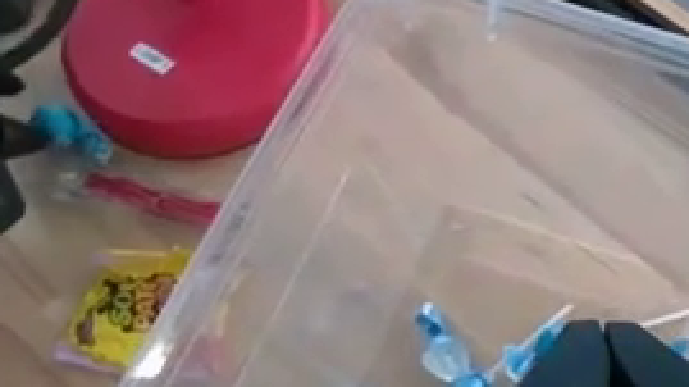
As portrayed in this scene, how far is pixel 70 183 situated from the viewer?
489mm

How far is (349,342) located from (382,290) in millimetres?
30

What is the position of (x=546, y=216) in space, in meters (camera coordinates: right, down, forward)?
(0.105, 0.012, 0.425)

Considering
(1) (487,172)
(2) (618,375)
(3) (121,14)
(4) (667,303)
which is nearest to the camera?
(2) (618,375)

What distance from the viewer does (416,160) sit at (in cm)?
45.5

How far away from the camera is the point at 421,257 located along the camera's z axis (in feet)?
1.406

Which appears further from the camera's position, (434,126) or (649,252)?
(434,126)

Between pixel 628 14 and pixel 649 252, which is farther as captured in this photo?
pixel 628 14

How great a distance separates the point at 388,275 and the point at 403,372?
0.051 m

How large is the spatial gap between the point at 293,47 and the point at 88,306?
0.555 feet

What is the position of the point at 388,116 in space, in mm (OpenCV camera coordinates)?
(26, -43, 471)

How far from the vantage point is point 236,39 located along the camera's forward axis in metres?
0.483

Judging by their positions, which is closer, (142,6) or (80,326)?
(80,326)

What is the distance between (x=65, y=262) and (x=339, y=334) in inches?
5.89

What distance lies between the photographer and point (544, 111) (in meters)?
0.453

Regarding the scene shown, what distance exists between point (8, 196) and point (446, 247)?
19.5 centimetres

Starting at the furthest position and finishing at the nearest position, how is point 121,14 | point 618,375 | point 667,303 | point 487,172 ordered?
point 121,14 > point 487,172 > point 667,303 > point 618,375

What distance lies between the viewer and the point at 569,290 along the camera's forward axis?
0.404 meters

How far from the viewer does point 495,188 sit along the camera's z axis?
0.438m

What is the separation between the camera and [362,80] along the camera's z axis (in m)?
0.486

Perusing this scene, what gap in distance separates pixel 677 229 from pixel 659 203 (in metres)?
0.017

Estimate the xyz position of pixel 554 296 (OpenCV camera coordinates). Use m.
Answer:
(0.104, 0.051, 0.404)

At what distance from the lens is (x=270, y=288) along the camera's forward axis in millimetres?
438
